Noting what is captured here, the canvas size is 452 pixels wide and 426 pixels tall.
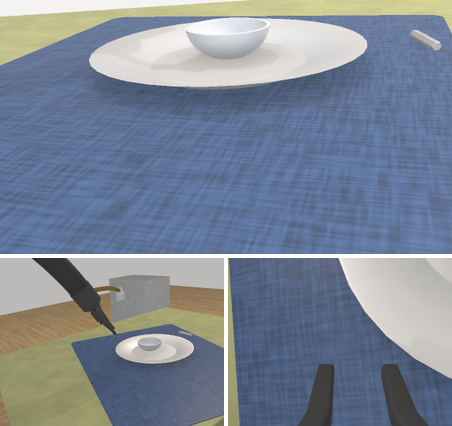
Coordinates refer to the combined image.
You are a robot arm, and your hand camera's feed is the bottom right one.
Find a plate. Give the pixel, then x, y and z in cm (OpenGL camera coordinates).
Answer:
(444, 284), at (6.9, 3.8, -15.8)

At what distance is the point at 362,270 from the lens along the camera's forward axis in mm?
166

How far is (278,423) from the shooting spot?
0.21m

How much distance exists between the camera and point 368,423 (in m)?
0.18

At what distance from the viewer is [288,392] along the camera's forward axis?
20.8 centimetres
